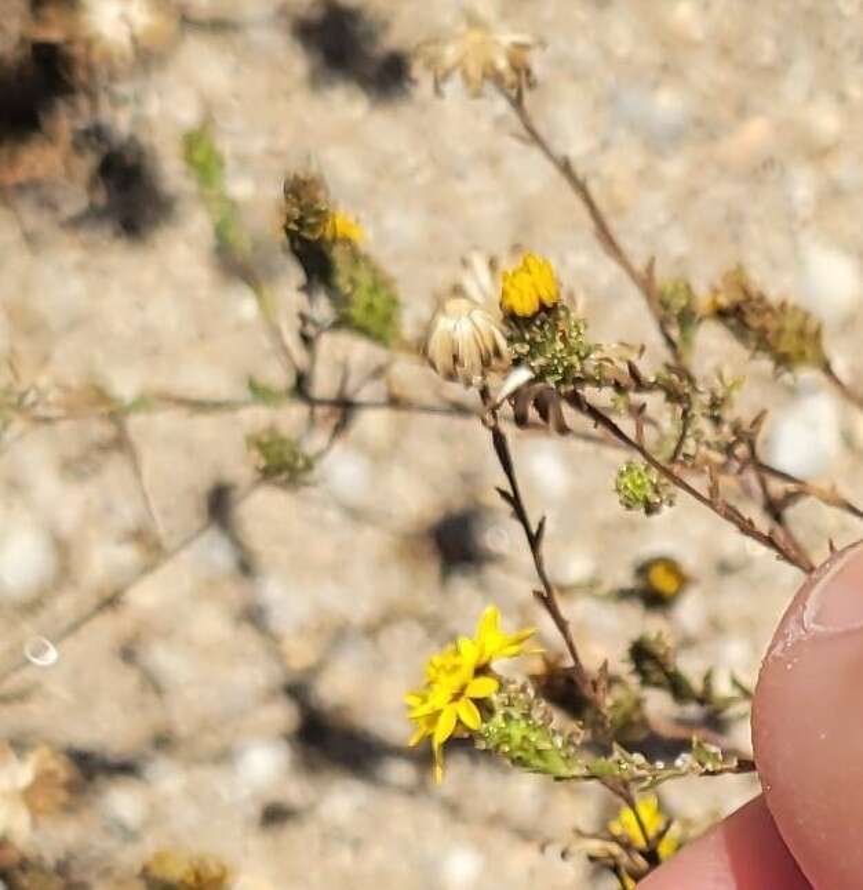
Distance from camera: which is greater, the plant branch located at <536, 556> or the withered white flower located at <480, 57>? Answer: The withered white flower
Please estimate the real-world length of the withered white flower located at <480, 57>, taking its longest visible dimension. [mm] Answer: Around 11 millimetres
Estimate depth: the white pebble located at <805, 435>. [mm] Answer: Around 210 millimetres
